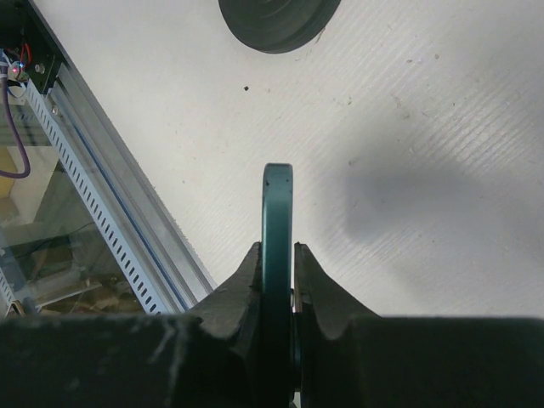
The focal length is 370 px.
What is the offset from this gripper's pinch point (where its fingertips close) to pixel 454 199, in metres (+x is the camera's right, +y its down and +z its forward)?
(0.112, -0.022, 0.080)

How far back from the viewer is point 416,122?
237mm

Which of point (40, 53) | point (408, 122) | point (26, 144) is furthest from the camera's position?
point (26, 144)

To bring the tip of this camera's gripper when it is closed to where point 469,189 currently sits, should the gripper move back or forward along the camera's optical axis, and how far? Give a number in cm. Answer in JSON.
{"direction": "forward", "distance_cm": 7.5}

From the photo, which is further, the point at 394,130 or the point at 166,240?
the point at 166,240

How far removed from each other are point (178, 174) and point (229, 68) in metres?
0.119

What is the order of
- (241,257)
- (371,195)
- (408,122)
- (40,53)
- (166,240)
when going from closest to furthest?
(408,122) → (371,195) → (241,257) → (166,240) → (40,53)

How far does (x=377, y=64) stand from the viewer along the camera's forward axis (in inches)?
9.73

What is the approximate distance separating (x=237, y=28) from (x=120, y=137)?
0.687 ft

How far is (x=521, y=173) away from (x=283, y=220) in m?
0.183

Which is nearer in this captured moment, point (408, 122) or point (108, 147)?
point (408, 122)

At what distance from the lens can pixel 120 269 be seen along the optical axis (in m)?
0.476

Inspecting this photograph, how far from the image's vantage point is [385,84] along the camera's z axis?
0.807ft

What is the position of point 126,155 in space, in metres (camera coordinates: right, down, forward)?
(-0.168, -0.056, 0.429)

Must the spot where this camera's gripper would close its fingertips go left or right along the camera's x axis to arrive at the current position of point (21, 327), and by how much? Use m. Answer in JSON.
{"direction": "left", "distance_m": 0.028}

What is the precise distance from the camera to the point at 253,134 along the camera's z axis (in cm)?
31.6

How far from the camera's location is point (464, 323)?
3.3cm

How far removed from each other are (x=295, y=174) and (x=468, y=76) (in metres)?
0.139

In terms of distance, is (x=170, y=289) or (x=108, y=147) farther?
(x=108, y=147)

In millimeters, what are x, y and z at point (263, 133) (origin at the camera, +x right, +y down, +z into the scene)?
(-7, -59, 310)

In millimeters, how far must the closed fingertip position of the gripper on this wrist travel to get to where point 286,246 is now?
56

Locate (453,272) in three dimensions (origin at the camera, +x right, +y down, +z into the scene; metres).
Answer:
(0.119, 0.045, 0.235)

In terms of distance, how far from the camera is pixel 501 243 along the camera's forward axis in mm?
217

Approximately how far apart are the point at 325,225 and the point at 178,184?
0.169 metres

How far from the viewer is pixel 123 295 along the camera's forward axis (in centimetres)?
48.6

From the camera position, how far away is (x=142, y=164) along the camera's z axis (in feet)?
1.341

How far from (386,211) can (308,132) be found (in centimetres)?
8.5
